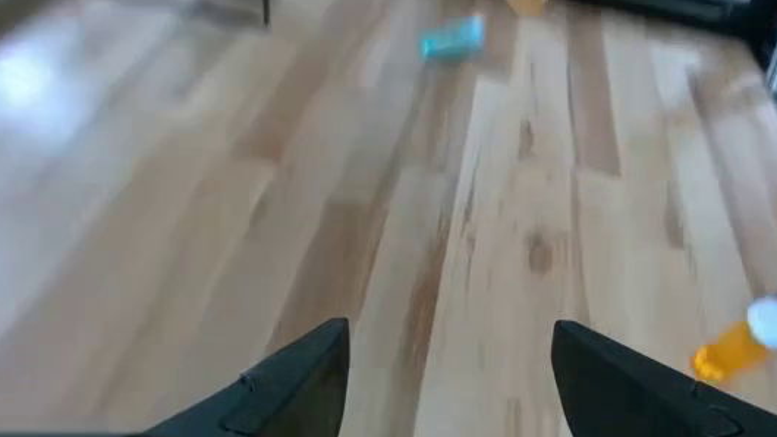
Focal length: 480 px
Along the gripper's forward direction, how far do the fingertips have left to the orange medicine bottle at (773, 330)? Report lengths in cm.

12.2 cm

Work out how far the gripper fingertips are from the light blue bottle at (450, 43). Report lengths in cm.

41.9 cm

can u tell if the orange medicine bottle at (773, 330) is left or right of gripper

right

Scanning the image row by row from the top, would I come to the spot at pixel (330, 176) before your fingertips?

yes

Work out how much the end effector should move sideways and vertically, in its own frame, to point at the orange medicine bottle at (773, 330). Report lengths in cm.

right by 17.5 cm, then down by 6.2 cm

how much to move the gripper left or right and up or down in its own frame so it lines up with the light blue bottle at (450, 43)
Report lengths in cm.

right by 2.1 cm, then up by 9.7 cm

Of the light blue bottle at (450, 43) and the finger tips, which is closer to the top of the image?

the light blue bottle at (450, 43)

